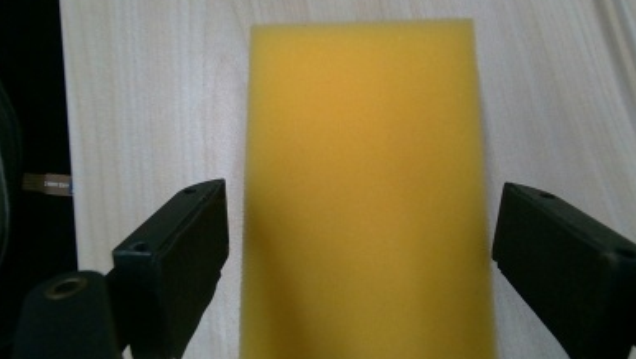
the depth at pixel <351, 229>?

Looking through the camera, pixel <351, 229> is about 0.085 meters away.

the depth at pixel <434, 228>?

Looking through the camera, pixel <434, 228> is about 0.084 meters away.

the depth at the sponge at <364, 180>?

Looking through the camera, the sponge at <364, 180> is about 0.087 meters away.

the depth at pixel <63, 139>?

Looking through the camera, pixel <63, 139> is about 0.248 meters away.

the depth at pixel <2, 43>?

Looking through the camera, pixel <2, 43> is about 0.254 meters away.

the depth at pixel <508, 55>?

Looking through the camera, pixel <508, 55> is about 0.138 meters away.

